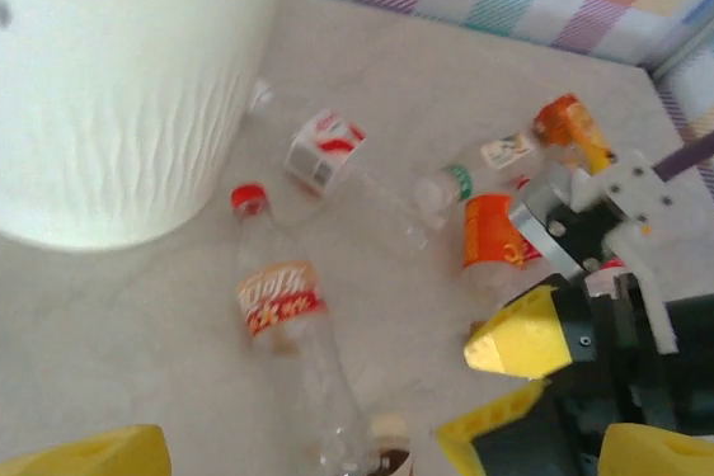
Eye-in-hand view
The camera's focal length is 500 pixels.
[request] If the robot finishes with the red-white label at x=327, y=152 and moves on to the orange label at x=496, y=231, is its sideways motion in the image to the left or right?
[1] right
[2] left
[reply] 1
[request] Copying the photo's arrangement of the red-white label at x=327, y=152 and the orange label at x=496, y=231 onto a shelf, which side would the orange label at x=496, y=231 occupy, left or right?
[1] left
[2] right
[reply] 2
